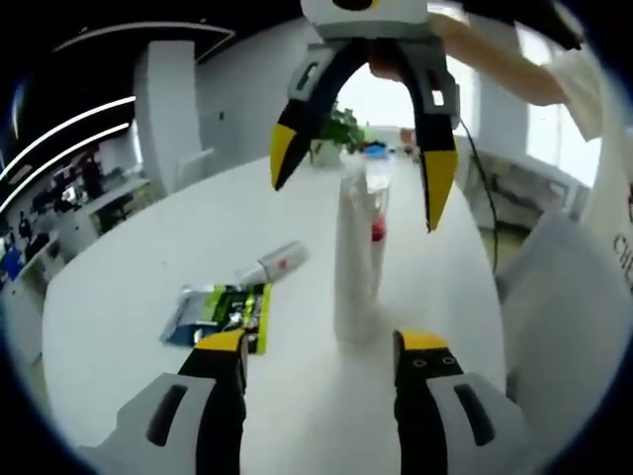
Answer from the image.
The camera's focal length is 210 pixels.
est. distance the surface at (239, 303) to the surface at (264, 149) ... 286.1cm.
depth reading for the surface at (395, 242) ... 38.7cm.
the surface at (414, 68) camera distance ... 9.0cm.
